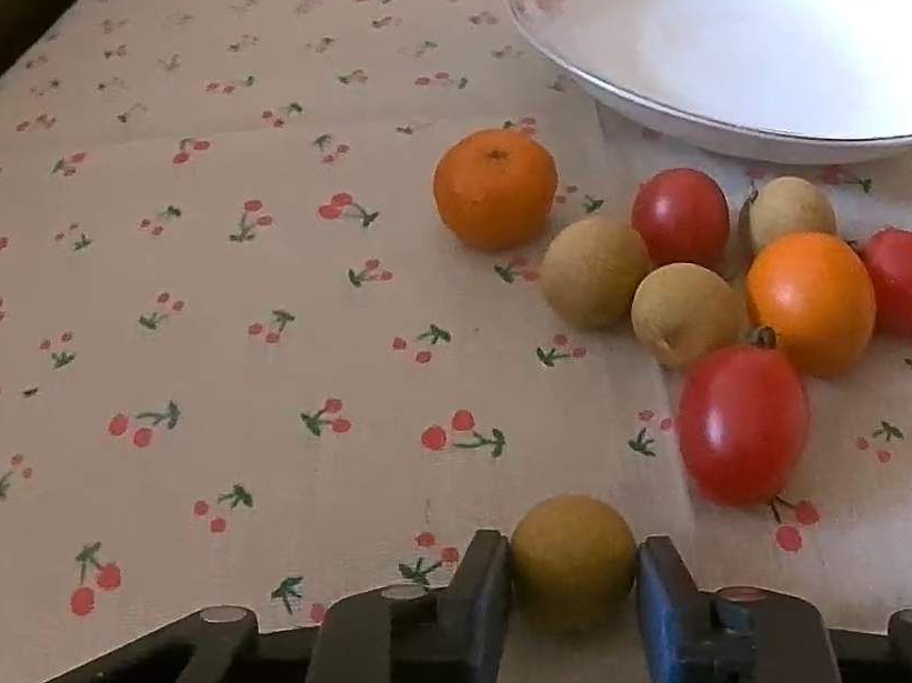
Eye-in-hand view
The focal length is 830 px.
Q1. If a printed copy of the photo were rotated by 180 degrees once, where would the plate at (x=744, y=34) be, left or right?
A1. left

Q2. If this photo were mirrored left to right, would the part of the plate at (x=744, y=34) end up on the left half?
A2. yes

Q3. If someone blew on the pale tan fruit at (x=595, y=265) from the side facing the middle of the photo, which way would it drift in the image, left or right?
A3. right

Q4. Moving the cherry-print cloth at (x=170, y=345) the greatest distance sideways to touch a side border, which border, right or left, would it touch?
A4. right

